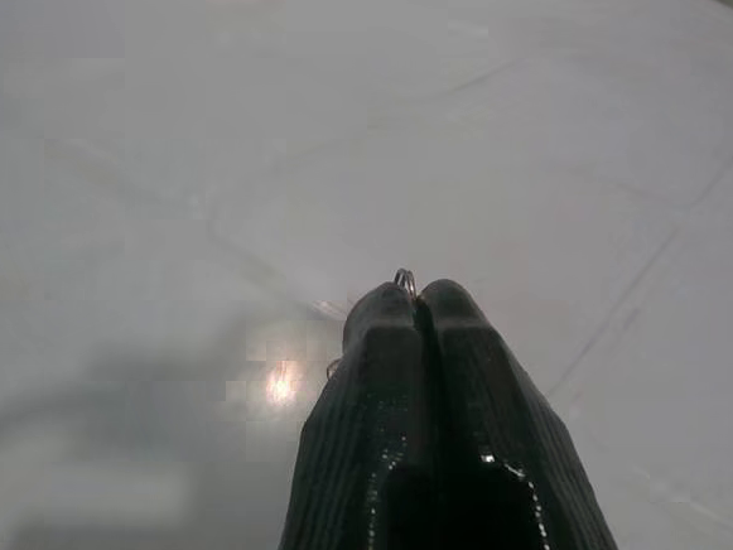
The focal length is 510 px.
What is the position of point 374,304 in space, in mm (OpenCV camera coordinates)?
(1, 6, 98)

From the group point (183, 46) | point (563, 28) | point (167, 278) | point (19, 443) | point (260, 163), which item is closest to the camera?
point (19, 443)

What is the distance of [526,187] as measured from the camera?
0.602ft

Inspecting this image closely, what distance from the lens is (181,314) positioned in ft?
0.42

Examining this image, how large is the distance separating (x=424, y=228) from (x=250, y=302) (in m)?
0.06

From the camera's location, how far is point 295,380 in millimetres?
117

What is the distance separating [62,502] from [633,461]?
0.12 metres

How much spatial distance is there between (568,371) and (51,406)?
0.12 metres

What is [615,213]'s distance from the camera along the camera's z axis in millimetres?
178

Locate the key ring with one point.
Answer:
(405, 280)

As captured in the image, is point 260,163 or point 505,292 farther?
point 260,163

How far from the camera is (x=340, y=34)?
27.1 cm

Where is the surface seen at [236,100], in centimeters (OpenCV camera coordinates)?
(-5.3, -7.1, 20.9)

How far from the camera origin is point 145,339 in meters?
0.12

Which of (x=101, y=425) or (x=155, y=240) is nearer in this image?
(x=101, y=425)

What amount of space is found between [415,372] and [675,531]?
0.244ft

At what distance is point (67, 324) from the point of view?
4.80 inches

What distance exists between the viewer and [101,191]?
0.16m
